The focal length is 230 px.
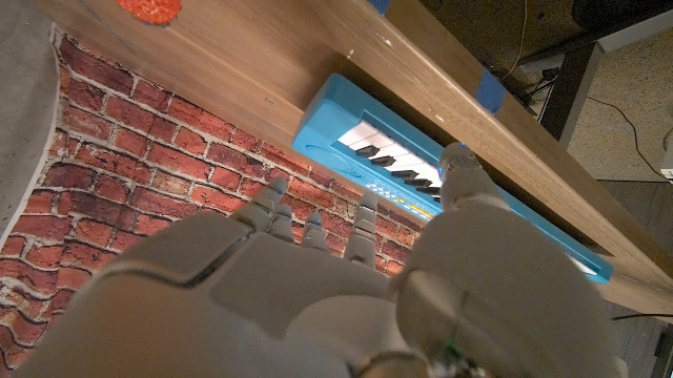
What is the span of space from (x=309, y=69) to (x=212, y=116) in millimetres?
668

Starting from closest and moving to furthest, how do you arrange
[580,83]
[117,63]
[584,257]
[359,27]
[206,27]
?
[359,27], [206,27], [584,257], [117,63], [580,83]

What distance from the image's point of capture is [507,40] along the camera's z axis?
3.642 feet

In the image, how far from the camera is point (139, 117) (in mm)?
692

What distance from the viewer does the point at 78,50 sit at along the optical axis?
61.2 cm

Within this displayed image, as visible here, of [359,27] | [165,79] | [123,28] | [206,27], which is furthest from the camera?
[165,79]

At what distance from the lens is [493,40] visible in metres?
1.13

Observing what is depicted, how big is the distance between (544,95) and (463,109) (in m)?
1.60

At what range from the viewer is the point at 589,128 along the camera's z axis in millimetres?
1364

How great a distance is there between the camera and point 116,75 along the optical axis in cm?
66.0

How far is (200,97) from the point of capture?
56.1 cm

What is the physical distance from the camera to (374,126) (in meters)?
0.18

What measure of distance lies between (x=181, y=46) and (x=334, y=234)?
0.68 m

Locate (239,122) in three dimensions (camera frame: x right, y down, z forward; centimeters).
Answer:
(-28.7, -19.6, 66.1)

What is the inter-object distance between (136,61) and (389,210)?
874 millimetres

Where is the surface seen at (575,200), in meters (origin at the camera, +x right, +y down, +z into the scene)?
(0.213, 0.002, 0.211)

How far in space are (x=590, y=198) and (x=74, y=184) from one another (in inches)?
42.18

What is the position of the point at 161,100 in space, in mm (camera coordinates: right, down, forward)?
(-540, -270, 704)

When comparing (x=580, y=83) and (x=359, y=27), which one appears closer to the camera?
(x=359, y=27)

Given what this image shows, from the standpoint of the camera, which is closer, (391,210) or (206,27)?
(206,27)

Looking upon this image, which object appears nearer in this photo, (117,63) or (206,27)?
(206,27)

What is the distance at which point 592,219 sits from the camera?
0.23 m

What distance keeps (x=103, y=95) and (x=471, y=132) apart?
3.051 ft
